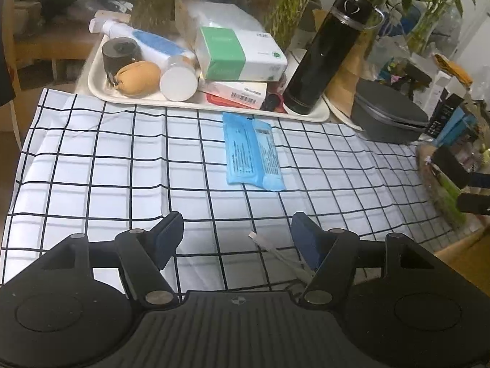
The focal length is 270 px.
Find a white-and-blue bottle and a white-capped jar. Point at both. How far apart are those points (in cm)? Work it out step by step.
White-and-blue bottle: at (143, 39), depth: about 40.1 cm
White-capped jar: at (179, 81), depth: about 35.4 cm
Gap across the image: about 12.1 cm
Depth gap = 40.1 - 35.4 = 4.7 cm
Straight-line distance = sqrt(gap across the image^2 + depth gap^2) = sqrt(12.1^2 + 4.7^2) = 13.0 cm
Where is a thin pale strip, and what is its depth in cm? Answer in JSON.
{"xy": [278, 255], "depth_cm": 28.3}
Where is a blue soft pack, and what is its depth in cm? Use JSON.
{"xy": [253, 152], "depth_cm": 35.9}
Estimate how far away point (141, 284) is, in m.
0.065
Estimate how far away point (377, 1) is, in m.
0.500
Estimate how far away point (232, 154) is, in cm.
34.6
